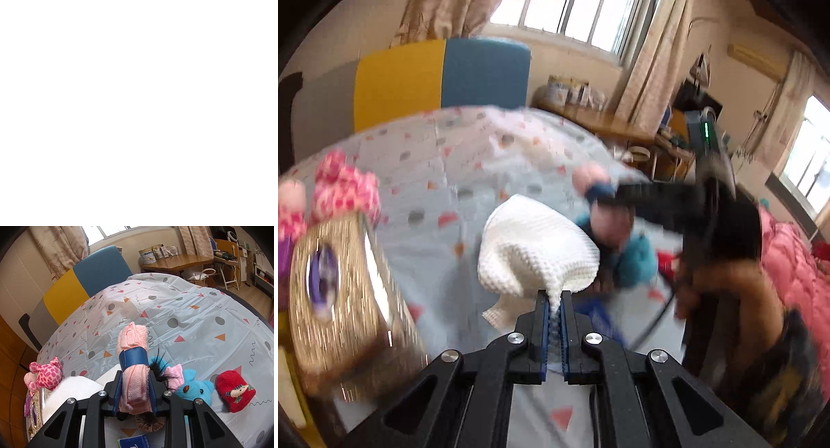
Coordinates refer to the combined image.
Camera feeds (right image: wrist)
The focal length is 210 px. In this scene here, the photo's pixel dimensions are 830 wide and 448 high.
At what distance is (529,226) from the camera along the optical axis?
0.548ft

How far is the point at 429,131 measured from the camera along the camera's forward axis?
0.50 m

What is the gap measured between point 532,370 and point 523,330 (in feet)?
0.08

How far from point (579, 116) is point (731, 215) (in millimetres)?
1025

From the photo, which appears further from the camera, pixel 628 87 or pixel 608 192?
pixel 628 87

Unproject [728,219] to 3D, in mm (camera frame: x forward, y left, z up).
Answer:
(103, -116, 14)

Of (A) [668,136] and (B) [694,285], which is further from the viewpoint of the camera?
(A) [668,136]

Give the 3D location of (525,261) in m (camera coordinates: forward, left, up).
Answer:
(0.142, 0.018, -0.014)

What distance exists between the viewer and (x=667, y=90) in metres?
1.11

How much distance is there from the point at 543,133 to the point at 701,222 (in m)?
0.56

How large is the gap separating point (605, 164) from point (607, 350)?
0.65m

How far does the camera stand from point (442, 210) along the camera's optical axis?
13.03 inches

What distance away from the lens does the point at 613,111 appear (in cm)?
136.3

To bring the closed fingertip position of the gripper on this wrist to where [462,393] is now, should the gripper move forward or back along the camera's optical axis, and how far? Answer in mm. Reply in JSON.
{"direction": "back", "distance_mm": 72}

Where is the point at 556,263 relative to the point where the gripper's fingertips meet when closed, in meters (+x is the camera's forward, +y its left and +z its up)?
(0.013, -0.003, 0.019)

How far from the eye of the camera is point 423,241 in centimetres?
28.2

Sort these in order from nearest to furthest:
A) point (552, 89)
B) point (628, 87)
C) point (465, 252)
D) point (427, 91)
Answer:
point (465, 252)
point (427, 91)
point (552, 89)
point (628, 87)

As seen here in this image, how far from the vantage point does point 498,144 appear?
18.24 inches

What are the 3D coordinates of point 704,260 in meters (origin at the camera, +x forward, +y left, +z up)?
(0.129, -0.114, -0.015)

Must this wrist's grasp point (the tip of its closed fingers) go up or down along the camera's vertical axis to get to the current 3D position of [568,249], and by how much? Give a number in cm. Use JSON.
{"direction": "up", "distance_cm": 2.8}

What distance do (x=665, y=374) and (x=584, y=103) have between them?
1451 mm

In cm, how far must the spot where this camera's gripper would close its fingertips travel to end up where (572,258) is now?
3.7

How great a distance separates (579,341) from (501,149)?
0.47 m

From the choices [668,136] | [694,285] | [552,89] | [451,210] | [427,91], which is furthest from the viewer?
[668,136]

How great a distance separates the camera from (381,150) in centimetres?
40.3

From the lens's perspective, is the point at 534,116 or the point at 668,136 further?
the point at 668,136

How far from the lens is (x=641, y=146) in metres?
1.04
